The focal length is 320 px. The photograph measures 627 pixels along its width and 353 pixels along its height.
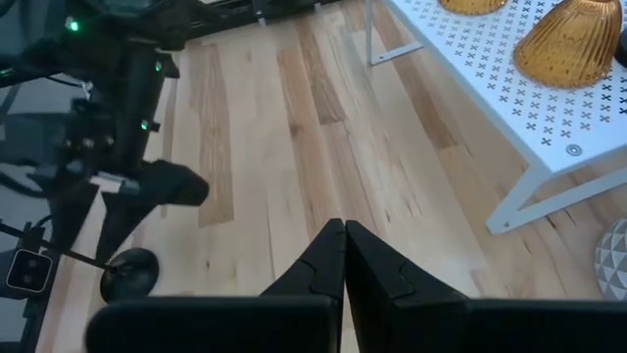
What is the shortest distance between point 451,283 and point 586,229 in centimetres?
15.2

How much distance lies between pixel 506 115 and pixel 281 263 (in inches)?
10.27

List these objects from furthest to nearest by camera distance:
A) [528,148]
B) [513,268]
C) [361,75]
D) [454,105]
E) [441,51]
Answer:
[361,75] → [454,105] → [513,268] → [441,51] → [528,148]

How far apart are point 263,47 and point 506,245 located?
0.480 meters

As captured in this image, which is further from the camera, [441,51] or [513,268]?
[513,268]

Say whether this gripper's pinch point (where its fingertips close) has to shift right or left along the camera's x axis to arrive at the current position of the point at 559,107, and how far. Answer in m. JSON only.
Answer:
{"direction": "right", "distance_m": 0.179}

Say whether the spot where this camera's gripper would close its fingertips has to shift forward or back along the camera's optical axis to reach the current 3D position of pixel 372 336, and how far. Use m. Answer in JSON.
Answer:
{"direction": "back", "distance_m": 0.040}

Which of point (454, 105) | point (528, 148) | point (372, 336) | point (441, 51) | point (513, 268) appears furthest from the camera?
point (454, 105)

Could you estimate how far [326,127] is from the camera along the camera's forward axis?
446 mm

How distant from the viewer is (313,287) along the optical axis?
6.1 cm

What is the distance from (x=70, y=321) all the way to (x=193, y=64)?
42.7cm

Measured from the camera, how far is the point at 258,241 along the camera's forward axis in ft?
1.227

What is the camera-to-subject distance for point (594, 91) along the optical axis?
0.246 meters

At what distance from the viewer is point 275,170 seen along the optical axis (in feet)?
1.386

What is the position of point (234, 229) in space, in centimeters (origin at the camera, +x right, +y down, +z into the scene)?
(-9.7, 6.2, 38.6)

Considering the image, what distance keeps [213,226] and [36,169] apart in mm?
191

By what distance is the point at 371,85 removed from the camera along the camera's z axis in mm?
475

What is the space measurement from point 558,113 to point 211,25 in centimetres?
57.5

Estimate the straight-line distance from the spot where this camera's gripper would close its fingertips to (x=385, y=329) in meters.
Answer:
0.050

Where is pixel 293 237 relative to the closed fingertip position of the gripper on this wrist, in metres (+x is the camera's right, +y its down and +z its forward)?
(-0.035, 0.050, 0.260)

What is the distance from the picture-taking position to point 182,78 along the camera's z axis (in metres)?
0.551

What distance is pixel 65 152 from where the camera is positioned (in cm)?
22.8

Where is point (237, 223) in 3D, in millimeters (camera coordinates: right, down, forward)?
(-94, 55, 390)

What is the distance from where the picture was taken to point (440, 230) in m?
0.347

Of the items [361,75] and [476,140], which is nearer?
[476,140]

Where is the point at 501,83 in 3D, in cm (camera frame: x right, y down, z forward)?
(15.7, -7.9, 26.4)

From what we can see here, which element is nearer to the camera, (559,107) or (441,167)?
(559,107)
